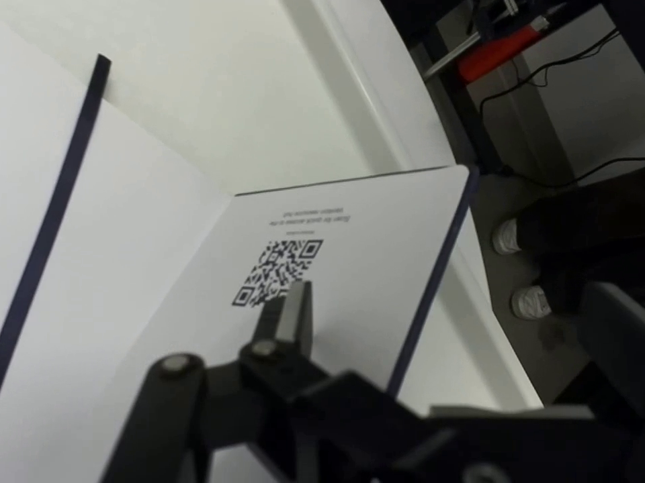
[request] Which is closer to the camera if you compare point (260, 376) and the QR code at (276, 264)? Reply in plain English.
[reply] In the comparison between point (260, 376) and the QR code at (276, 264), the closer to the camera is point (260, 376).
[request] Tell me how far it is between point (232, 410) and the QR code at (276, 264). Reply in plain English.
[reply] distance from point (232, 410) to the QR code at (276, 264) is roughly 9.6 cm
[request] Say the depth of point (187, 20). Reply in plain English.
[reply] The estimated depth of point (187, 20) from the camera is 29.8 cm.
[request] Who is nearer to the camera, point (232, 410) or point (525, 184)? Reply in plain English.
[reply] From the camera's viewpoint, the closer of point (232, 410) and point (525, 184) is point (232, 410).
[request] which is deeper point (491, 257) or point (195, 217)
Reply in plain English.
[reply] Checking point (491, 257) against point (195, 217), the farther from the camera turns out to be point (491, 257).
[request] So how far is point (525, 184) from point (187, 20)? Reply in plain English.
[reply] Going straight from point (525, 184) to point (187, 20) covers 148.2 cm.
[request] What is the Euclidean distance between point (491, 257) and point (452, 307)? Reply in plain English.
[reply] The segment joining point (491, 257) and point (452, 307) has a length of 120.6 cm.
